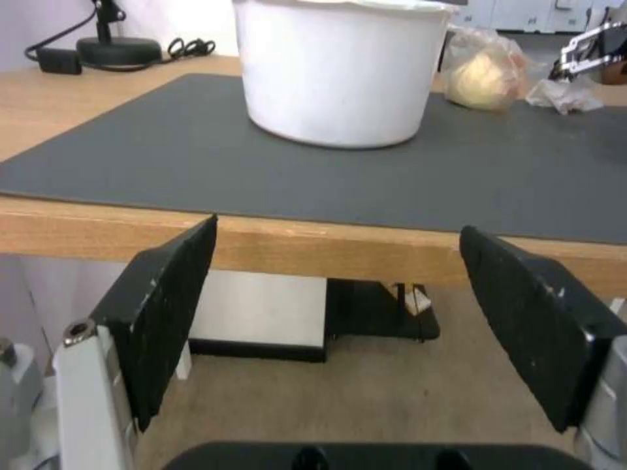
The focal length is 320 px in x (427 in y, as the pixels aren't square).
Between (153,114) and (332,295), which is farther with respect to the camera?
(332,295)

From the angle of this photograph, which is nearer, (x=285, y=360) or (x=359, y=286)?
(x=285, y=360)

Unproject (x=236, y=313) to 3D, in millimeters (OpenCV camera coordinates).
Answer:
(-264, 197, 1096)

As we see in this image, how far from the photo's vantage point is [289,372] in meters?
1.104

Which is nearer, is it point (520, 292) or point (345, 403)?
point (520, 292)

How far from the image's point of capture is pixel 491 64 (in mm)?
425

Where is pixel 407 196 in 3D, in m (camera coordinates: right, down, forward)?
(0.066, -0.022, 0.221)

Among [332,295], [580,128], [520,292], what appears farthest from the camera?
[332,295]

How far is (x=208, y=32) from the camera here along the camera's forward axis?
2.506 feet

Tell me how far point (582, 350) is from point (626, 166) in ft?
1.079

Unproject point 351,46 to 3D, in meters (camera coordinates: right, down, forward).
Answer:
(0.029, -0.106, 0.234)

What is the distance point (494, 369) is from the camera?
1.176m

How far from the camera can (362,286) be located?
4.531 ft

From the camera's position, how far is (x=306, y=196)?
0.211 metres

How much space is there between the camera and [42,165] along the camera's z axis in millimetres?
219

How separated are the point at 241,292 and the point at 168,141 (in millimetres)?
827

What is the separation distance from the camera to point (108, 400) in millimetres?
62

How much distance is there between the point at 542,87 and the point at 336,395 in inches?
33.34

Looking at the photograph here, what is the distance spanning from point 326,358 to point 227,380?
1.150ft

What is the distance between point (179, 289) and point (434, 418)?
110.0 centimetres

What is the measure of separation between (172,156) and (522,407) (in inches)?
49.39

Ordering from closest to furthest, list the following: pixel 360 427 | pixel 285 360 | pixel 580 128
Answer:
pixel 580 128
pixel 360 427
pixel 285 360

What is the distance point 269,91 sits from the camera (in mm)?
274
